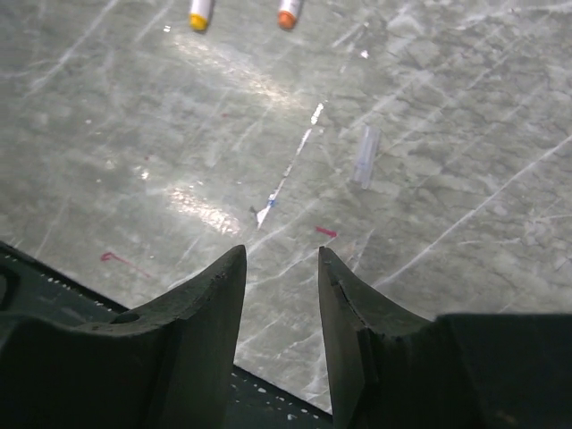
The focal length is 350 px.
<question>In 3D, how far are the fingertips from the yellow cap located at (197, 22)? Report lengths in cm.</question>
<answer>18.7 centimeters.</answer>
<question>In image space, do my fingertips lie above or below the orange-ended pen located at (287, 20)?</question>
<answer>Below.</answer>
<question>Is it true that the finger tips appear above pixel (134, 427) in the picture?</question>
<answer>Yes.</answer>
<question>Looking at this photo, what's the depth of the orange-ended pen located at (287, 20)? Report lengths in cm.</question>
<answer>24.0 centimeters.</answer>
